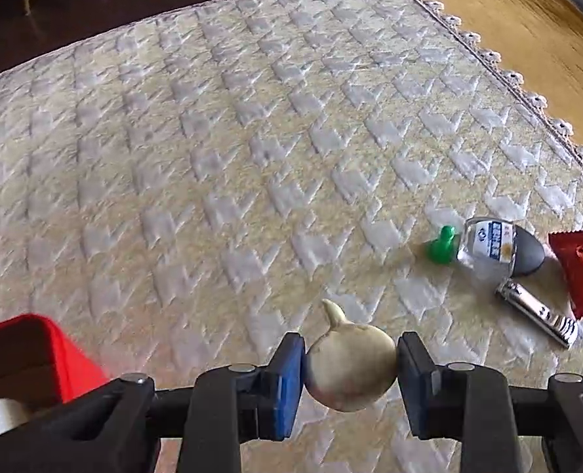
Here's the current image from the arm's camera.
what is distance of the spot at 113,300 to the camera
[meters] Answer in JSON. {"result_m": 0.279}
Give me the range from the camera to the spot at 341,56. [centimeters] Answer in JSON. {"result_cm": 40.9}
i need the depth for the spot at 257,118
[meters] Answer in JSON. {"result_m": 0.364}
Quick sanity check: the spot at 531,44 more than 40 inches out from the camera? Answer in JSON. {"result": false}
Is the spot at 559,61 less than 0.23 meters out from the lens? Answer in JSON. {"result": false}
